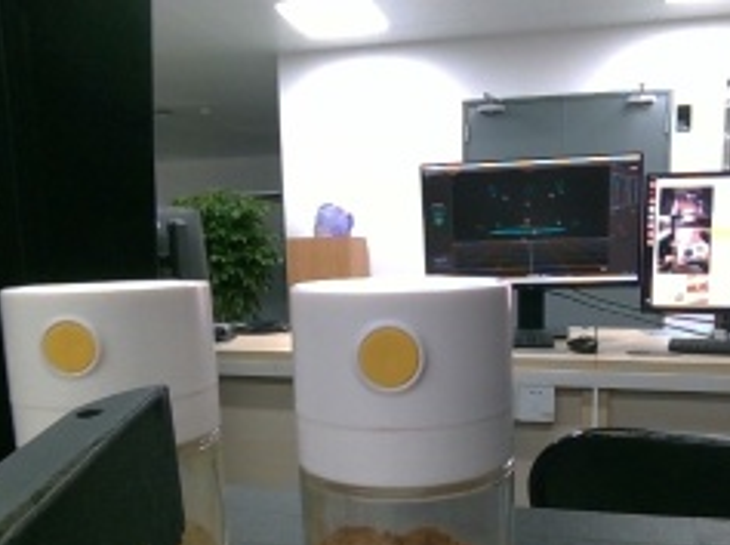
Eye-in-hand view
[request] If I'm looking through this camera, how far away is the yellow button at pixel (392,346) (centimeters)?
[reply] 15.3 centimeters.
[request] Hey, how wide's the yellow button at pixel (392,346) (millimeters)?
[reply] 14 millimeters.
